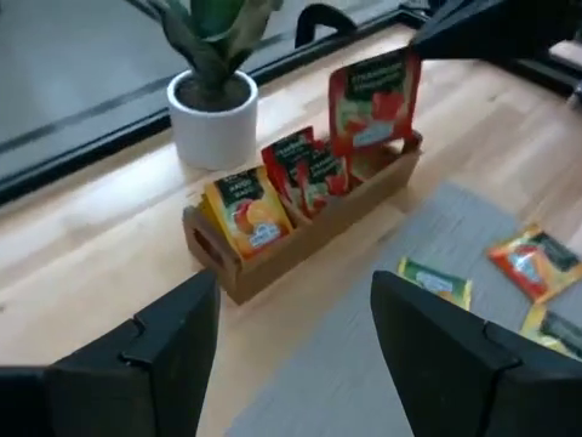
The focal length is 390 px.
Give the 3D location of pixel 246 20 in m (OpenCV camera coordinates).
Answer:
(-0.038, -0.166, 0.328)

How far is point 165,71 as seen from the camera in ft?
7.090

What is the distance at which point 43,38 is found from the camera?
2.289 meters

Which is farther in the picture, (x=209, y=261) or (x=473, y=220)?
(x=473, y=220)

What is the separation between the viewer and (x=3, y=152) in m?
1.653

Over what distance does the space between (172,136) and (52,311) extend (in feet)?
0.791

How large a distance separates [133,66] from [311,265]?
220.6 cm

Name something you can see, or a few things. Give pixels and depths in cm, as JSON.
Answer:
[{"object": "red tea sachet", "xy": [374, 100], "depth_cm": 25.6}]

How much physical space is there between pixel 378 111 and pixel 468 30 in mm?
68

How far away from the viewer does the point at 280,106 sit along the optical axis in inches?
20.67

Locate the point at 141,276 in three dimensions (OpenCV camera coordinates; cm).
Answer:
(-13.5, 5.2, 34.5)

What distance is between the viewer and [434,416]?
77mm

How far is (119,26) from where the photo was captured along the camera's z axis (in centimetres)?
245.1

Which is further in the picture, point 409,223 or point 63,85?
point 63,85

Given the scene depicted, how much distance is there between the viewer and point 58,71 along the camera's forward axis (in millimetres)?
2085

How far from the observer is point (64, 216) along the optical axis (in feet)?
1.235

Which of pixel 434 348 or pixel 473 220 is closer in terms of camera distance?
pixel 434 348

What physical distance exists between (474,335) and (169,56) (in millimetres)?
2507
